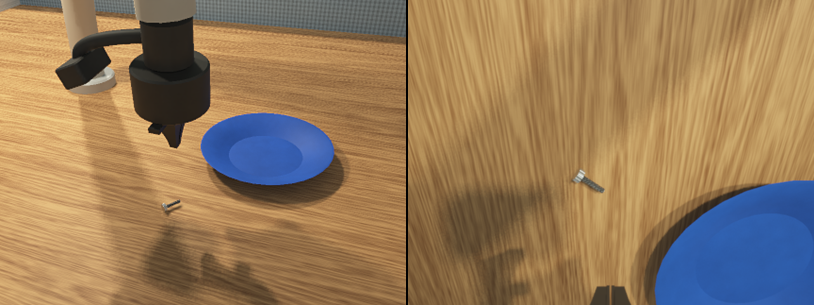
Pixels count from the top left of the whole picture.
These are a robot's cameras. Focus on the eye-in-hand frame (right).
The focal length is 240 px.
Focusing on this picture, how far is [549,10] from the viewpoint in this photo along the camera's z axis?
131 mm

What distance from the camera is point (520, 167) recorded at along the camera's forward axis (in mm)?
165

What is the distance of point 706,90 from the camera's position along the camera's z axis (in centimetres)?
15.2

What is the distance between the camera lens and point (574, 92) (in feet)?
0.486

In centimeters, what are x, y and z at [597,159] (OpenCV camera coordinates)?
(-0.9, 0.5, 16.6)

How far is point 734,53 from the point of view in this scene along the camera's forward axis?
0.145 m

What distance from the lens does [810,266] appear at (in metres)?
0.211

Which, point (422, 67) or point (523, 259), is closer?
point (422, 67)

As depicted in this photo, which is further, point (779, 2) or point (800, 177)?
point (800, 177)

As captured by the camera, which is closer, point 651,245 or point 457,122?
point 457,122

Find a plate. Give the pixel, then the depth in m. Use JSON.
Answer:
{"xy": [745, 251], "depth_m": 0.201}

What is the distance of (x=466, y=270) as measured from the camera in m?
0.197

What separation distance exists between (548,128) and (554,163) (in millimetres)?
25

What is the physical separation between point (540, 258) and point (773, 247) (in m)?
0.191

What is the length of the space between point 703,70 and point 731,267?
0.543ft

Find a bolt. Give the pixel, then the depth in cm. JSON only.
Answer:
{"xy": [585, 180], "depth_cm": 16.5}

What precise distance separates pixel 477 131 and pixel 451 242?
0.310ft

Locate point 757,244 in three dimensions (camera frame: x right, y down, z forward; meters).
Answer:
(0.120, 0.075, 0.199)

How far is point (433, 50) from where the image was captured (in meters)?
0.135
